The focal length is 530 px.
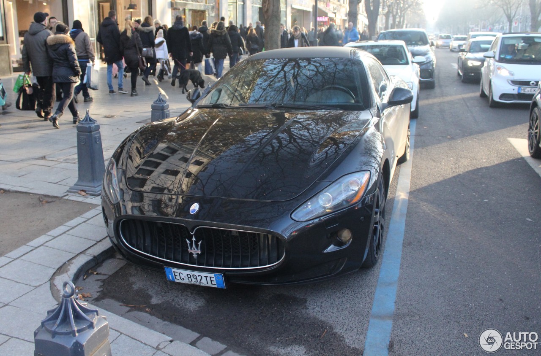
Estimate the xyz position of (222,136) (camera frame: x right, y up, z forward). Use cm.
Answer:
(-37, 32, 410)

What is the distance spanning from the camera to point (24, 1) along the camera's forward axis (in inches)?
692

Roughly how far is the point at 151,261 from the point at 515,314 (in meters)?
2.42

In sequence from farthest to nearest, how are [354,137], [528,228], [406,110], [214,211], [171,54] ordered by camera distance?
1. [171,54]
2. [406,110]
3. [528,228]
4. [354,137]
5. [214,211]

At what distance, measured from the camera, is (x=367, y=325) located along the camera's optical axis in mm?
3352

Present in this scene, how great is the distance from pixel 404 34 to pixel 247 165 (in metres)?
15.9

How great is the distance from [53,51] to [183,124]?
17.7 feet

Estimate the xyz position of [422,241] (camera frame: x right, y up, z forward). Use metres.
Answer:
(1.34, -0.56, 4.66)

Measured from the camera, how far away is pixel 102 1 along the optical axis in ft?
71.1

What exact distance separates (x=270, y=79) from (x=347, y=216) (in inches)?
87.6

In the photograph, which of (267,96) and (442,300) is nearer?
(442,300)

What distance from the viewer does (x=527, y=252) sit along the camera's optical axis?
442cm

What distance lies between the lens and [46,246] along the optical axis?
4344 mm

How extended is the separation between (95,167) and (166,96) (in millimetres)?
7909

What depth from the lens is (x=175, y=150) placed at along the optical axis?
3.95m

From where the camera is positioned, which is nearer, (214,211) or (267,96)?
(214,211)

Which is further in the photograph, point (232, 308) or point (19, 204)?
point (19, 204)

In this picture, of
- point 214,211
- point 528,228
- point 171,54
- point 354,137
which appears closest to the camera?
point 214,211

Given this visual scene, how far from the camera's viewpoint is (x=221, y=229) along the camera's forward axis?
3248 mm

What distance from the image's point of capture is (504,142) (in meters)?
8.79

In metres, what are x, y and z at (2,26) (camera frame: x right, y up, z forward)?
(-7.59, 4.31, 14.91)

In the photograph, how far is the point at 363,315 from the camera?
3469mm

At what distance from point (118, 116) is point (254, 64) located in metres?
5.70
